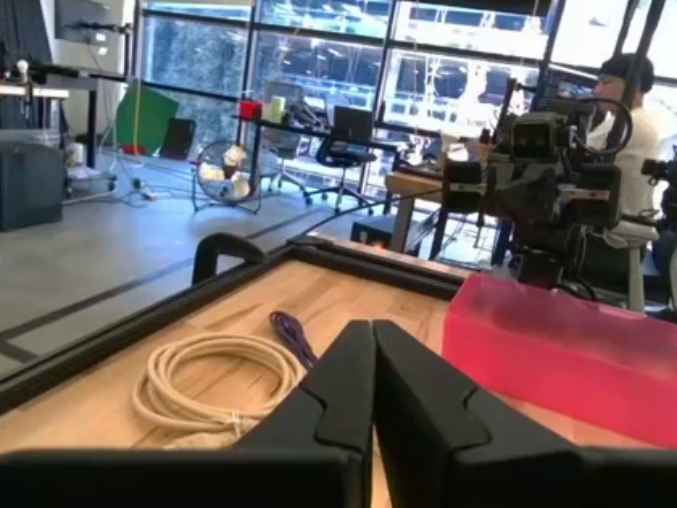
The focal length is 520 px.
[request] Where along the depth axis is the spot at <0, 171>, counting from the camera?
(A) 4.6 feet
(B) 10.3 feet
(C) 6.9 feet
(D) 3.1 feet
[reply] B
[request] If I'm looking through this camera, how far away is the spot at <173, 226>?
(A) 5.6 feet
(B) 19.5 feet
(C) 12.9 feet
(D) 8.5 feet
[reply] C
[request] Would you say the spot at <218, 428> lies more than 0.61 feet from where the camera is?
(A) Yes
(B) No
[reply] A
